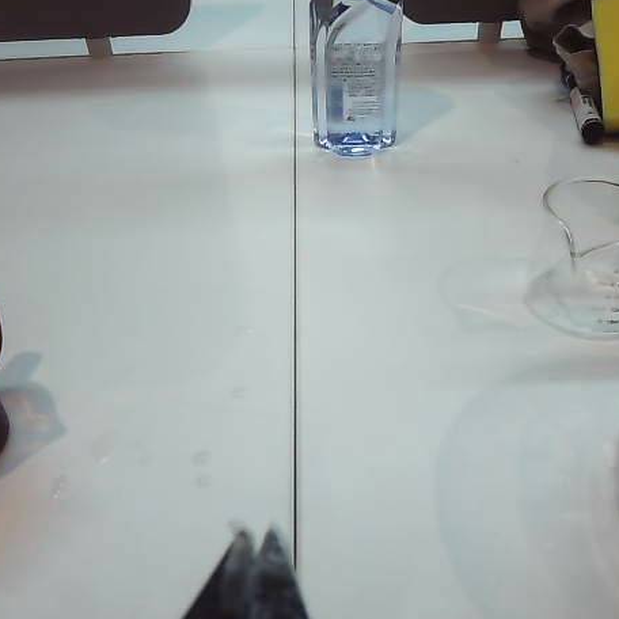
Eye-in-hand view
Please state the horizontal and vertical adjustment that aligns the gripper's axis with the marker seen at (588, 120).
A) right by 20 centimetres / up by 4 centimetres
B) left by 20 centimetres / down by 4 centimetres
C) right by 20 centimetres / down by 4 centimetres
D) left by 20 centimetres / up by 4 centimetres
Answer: C) right by 20 centimetres / down by 4 centimetres
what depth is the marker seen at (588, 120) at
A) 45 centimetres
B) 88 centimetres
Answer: A) 45 centimetres
